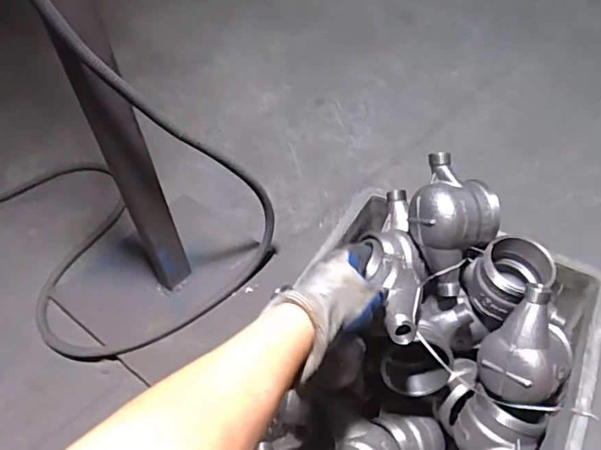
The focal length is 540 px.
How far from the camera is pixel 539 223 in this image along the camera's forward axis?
0.965 m

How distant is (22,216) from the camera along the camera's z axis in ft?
3.531

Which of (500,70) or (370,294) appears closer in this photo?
(370,294)

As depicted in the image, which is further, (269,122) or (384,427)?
(269,122)

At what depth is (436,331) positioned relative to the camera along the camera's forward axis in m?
0.576

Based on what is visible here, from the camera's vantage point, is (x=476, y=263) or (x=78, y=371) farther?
(x=78, y=371)

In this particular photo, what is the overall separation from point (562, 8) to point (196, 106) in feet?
3.259

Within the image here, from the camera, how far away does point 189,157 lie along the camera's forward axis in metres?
1.078

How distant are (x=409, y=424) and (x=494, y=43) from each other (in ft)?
3.431

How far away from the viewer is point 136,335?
877 mm

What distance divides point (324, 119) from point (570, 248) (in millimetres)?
569

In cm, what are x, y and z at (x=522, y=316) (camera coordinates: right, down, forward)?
(22.6, 9.4, 53.5)

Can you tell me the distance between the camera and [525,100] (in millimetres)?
1184

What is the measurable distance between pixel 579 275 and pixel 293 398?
0.371 m

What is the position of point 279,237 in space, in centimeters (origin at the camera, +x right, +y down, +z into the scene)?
(-3.8, 2.3, 98.8)

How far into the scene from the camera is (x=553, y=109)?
3.799ft

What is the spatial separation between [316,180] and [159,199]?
38.6 centimetres

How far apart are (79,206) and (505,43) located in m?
1.058

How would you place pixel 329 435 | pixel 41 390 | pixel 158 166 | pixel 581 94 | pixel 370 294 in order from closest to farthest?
pixel 370 294, pixel 329 435, pixel 41 390, pixel 158 166, pixel 581 94

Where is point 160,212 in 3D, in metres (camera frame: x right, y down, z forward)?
(-0.202, -0.019, 0.790)

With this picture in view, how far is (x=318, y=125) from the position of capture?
1.171m

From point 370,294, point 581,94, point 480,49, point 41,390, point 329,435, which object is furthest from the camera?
point 480,49

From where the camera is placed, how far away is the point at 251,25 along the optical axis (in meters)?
1.472
